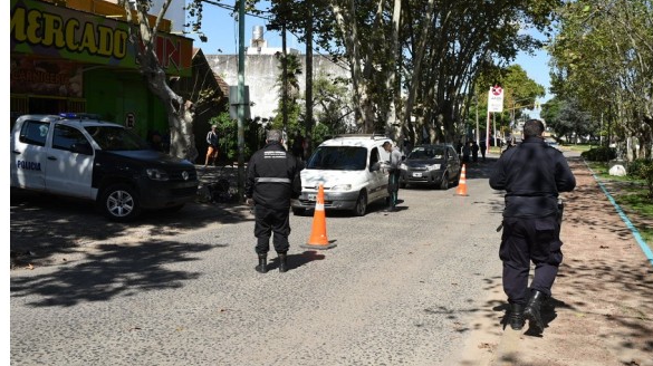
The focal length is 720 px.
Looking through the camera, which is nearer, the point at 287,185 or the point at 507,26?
the point at 287,185

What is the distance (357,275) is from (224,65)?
51.2 m

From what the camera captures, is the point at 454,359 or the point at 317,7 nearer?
the point at 454,359

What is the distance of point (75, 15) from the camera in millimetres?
22041

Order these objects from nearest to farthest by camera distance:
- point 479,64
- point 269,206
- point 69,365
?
1. point 69,365
2. point 269,206
3. point 479,64

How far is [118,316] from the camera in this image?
7062 millimetres

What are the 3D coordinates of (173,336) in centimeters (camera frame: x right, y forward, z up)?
(-134, 639, -135)

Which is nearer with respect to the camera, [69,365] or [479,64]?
[69,365]

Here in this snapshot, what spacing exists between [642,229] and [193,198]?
29.1 ft

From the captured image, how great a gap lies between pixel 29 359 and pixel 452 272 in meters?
5.51

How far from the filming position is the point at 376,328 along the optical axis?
672cm

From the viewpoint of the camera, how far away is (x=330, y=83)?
52.3 metres

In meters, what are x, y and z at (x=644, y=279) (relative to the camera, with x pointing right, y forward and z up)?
(3.98, 8.82, -1.21)

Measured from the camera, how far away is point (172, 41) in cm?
2734

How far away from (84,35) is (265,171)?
15735 millimetres

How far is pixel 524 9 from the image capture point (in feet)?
115

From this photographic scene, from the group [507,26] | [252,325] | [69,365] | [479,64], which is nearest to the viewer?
[69,365]

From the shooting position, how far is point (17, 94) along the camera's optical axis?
872 inches

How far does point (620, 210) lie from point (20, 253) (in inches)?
531

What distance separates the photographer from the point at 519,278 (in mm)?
6401

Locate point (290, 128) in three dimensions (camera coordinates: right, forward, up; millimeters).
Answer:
(-2116, 42642, 3218)

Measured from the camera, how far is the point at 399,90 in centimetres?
2774

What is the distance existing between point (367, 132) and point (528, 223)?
19707 millimetres
